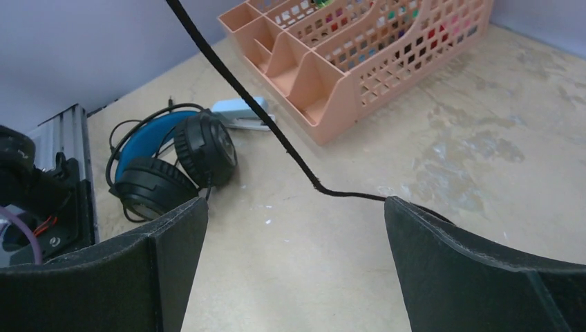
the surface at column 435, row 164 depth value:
15 inches
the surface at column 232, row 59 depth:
25 inches
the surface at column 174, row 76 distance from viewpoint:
26 inches
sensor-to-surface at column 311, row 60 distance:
17 inches
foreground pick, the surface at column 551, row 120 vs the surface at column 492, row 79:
the surface at column 551, row 120
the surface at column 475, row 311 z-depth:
3 inches
